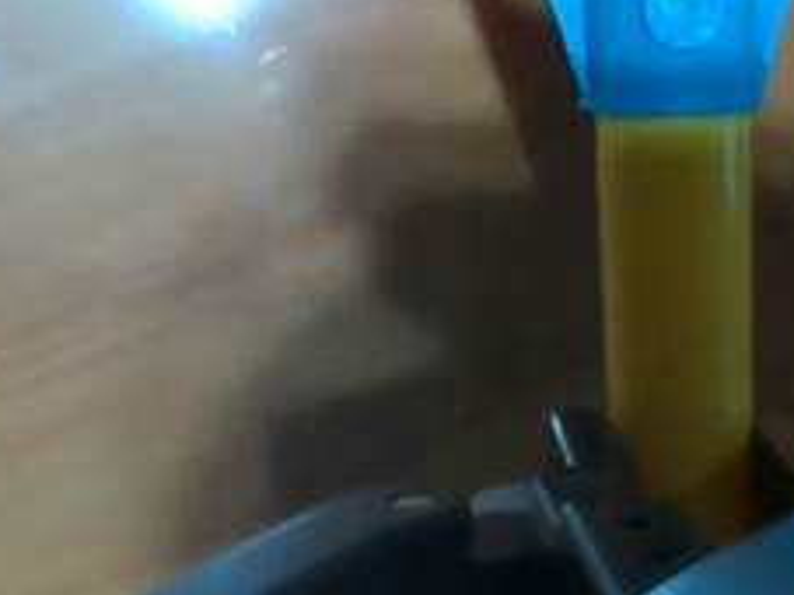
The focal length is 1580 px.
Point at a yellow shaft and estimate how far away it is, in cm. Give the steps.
Location: (673, 159)
Opposite edges: (606, 329), (750, 329)
Size in the image = 750 - 606 = 144 px
Physical size ≈ 1.4 cm
Depth = focal length * physical size / size in the image = 1580 * 1.4 / 144 = 15.4 cm
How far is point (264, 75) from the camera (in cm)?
34.3
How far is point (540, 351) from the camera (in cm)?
35.2
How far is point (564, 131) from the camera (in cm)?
35.0
